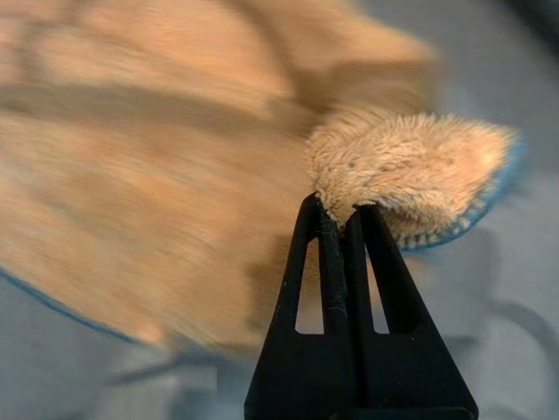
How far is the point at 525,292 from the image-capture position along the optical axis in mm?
168

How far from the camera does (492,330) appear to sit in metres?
0.170

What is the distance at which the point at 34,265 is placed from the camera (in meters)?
0.173

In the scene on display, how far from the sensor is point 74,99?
16.5 cm

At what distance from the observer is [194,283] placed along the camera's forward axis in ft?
0.564

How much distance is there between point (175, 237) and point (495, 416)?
0.504 ft

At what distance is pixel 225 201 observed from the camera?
0.165 m

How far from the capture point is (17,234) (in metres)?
0.173

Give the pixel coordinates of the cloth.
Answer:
[405,161]

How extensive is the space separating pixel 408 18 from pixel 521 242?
9.7 cm

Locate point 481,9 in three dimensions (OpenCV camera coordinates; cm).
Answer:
(7.4, -7.3, 15.5)

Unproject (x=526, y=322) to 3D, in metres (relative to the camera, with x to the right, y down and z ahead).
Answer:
(0.102, 0.047, 0.169)

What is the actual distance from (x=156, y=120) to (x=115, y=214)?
4.0 cm

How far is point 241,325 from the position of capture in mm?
173

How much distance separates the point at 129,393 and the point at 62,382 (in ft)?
0.093
